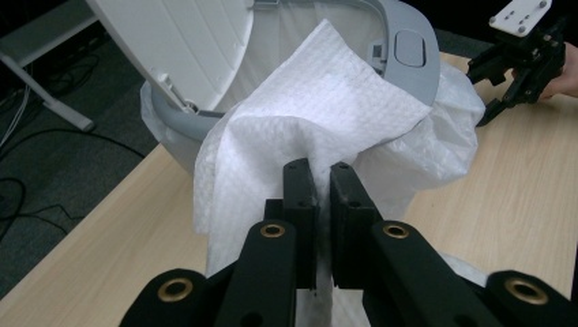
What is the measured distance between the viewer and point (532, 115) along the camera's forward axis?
463 millimetres

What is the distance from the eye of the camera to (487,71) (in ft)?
1.38

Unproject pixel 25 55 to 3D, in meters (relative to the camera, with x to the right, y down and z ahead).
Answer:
(-1.339, -0.552, 1.492)

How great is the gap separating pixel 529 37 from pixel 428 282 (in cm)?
43.6

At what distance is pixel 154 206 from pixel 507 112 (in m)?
0.58

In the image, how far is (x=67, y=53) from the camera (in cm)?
193.1

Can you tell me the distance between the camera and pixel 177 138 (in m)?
0.20

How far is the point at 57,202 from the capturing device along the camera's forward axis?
130.0 centimetres

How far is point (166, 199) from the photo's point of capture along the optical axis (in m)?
0.46

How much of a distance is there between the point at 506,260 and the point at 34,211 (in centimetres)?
166.7

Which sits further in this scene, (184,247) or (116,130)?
(116,130)

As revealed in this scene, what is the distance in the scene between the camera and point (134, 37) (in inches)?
6.11

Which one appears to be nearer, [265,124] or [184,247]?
[265,124]

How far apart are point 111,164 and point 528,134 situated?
1.53m

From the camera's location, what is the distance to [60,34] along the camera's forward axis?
158.6cm

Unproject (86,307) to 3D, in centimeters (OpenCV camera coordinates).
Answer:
(-26.2, 18.5, 37.9)

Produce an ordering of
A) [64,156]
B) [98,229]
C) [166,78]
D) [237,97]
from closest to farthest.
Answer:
[166,78]
[237,97]
[98,229]
[64,156]

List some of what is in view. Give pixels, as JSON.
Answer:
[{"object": "paper towel", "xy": [307, 136]}]
